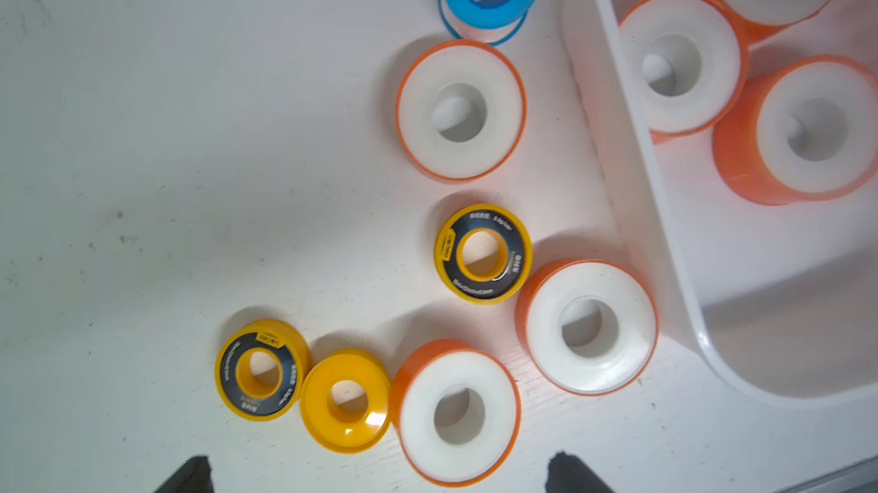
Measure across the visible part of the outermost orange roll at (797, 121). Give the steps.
Actual span ≈ 6.7 cm
Edge pixels: (779, 71), (827, 199)
Apparent span = √((827 - 779)² + (199 - 71)²) = 137 px
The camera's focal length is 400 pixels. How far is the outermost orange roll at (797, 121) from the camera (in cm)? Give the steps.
Distance = focal length × actual span / apparent span = 400 × 6.7 / 137 = 19.6 cm
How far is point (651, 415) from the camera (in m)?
0.242
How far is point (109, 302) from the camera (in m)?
0.259
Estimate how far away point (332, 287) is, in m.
0.250
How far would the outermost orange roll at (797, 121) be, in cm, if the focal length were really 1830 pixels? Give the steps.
Distance = focal length × actual span / apparent span = 1830 × 6.7 / 137 = 89.5 cm
